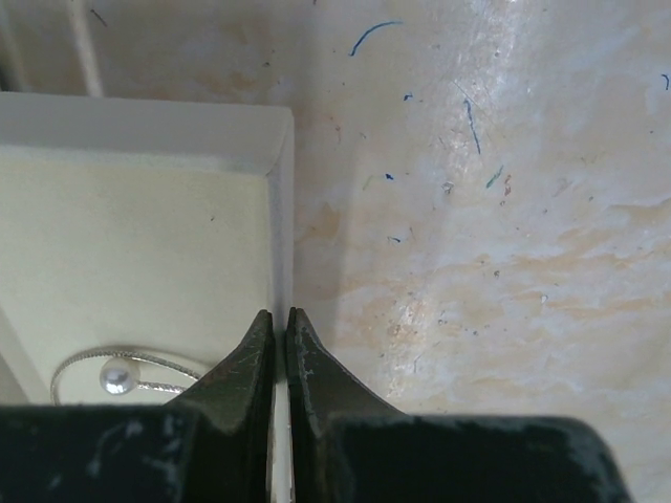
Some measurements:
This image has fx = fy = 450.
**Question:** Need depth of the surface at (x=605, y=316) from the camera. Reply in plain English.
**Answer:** The camera is separated from the surface at (x=605, y=316) by 24.5 centimeters.

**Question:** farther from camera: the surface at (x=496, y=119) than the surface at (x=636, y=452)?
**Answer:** no

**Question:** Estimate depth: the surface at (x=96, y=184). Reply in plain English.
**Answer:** The z-distance from the camera to the surface at (x=96, y=184) is 12.7 centimeters.

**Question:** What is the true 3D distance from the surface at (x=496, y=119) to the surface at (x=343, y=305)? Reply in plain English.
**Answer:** The straight-line distance between the surface at (x=496, y=119) and the surface at (x=343, y=305) is 12.1 centimeters.

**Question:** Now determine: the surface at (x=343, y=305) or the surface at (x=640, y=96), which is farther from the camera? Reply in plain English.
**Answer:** Between the surface at (x=343, y=305) and the surface at (x=640, y=96), the greater distance from the camera belongs to the surface at (x=343, y=305).

